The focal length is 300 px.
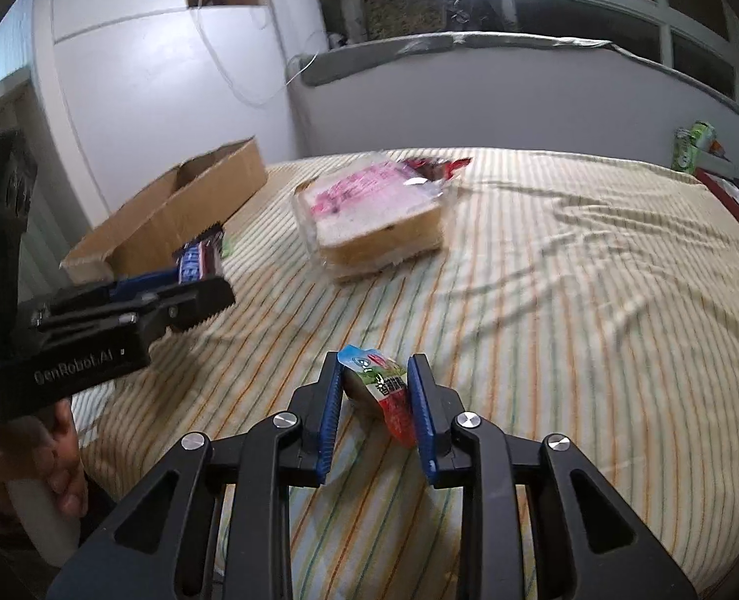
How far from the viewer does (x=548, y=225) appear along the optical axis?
18.7 centimetres

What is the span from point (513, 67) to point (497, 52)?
0.05 metres

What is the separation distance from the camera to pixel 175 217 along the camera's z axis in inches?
8.37

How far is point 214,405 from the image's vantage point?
0.429 ft

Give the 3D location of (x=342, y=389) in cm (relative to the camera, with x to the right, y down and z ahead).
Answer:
(-1.0, 3.3, 10.9)

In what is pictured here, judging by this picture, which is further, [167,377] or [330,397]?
[167,377]

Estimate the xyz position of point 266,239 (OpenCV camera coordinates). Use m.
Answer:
(-0.087, -0.051, 0.244)

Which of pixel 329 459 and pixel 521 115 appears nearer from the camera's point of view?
pixel 329 459

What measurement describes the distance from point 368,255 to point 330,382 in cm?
9.1

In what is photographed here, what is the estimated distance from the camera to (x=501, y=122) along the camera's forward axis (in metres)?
0.60

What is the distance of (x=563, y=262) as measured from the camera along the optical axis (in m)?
0.16

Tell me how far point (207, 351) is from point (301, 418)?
109 millimetres

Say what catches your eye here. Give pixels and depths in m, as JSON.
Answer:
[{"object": "small jelly cup", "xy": [380, 393], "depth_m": 0.100}]

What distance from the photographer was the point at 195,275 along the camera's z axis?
147mm

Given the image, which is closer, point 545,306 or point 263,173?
point 545,306

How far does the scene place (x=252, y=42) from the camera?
19.62 inches

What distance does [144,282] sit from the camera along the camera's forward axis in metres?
0.15

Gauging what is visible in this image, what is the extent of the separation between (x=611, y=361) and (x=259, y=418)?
161 millimetres
